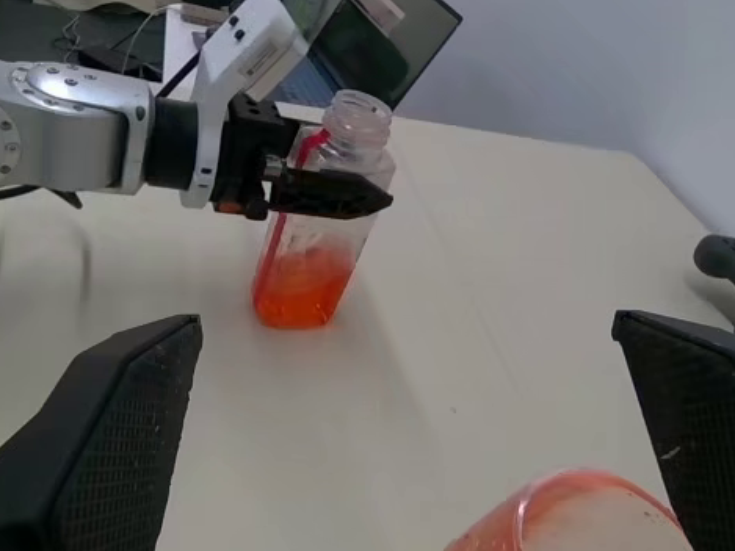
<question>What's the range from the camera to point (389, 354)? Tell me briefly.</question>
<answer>I'd say 42.7 cm.</answer>
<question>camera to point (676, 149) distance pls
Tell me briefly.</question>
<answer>79.7 cm or so.</answer>
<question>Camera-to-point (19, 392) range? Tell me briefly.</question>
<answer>The depth is 31.5 cm.</answer>
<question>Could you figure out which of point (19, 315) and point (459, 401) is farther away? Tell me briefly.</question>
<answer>The more distant is point (459, 401).</answer>
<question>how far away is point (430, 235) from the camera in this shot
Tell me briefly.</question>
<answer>Roughly 55.8 cm from the viewpoint.</answer>
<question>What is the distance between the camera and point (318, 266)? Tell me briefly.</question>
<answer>The depth is 38.7 cm.</answer>
